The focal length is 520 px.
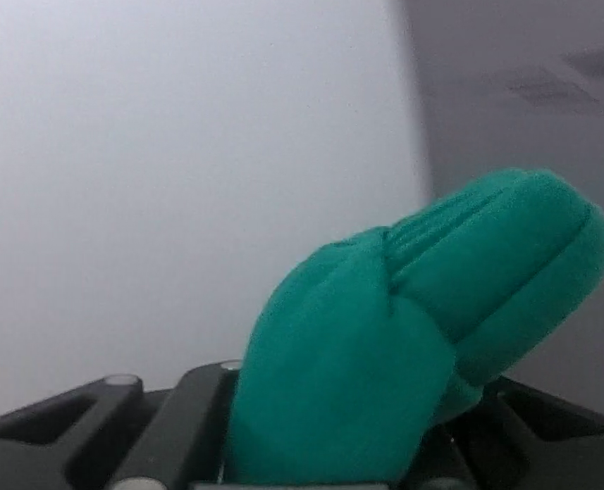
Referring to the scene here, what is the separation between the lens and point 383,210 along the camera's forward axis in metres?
1.49

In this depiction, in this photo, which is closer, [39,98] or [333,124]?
[39,98]

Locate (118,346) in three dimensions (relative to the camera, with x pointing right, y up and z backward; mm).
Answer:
(-508, -287, -1365)

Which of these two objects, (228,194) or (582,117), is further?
(228,194)

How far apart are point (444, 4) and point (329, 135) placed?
0.48 meters

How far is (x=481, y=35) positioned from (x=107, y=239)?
107.3 cm

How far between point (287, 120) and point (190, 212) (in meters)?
0.36

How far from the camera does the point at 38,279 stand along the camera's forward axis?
4.196ft

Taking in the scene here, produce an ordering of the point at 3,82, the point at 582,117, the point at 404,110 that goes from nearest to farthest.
the point at 582,117, the point at 3,82, the point at 404,110

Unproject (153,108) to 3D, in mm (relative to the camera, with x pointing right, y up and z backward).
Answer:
(-383, 351, -1280)

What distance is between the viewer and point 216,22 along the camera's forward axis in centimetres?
127.8

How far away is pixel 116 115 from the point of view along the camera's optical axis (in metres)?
1.26

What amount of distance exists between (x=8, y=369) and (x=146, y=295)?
1.581 feet

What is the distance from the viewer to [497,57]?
3.537 feet

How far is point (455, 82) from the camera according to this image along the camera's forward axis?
49.79 inches

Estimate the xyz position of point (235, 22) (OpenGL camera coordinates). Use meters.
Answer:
(-0.177, 0.592, -1.289)

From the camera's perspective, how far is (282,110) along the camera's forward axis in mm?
1363

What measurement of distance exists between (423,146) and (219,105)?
1.995 feet

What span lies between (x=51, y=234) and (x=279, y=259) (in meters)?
0.62

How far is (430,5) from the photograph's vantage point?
1279 mm

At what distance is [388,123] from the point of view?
144.7 centimetres

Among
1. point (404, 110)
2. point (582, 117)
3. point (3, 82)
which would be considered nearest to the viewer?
point (582, 117)
